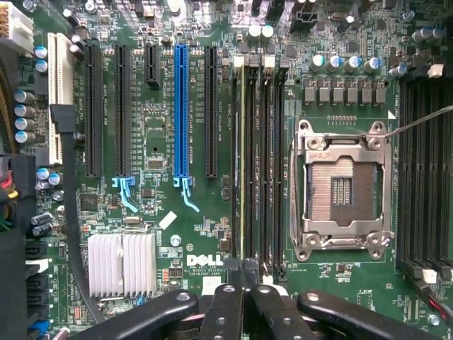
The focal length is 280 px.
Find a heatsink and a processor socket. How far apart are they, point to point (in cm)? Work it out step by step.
Heatsink: pixel (122, 260), depth: about 19.3 cm
Processor socket: pixel (340, 190), depth: about 20.3 cm
Gap in the image plane: about 16.3 cm
Depth gap = 20.3 - 19.3 = 1.0 cm
Straight-line distance = sqrt(gap in the image plane^2 + depth gap^2) = sqrt(16.3^2 + 1.0^2) = 16.3 cm
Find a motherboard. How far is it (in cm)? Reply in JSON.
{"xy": [235, 122], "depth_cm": 19.9}
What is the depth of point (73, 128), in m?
0.181
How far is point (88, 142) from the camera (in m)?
0.190
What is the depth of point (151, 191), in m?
0.199
